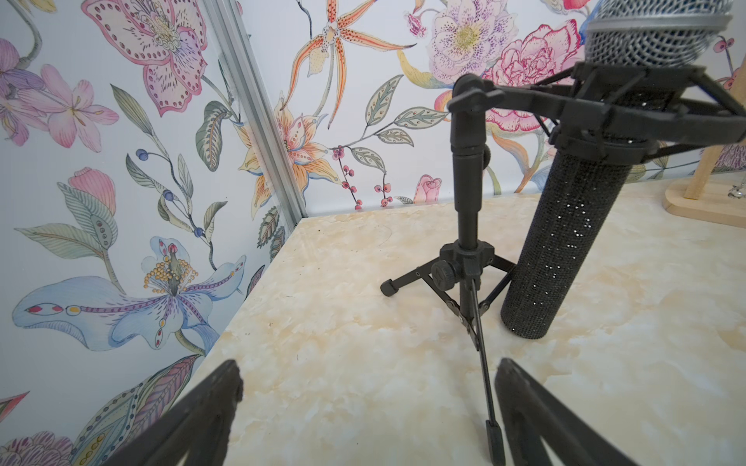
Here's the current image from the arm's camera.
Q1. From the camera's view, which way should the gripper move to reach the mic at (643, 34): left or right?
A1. right

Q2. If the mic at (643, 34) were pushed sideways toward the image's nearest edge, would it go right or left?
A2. right

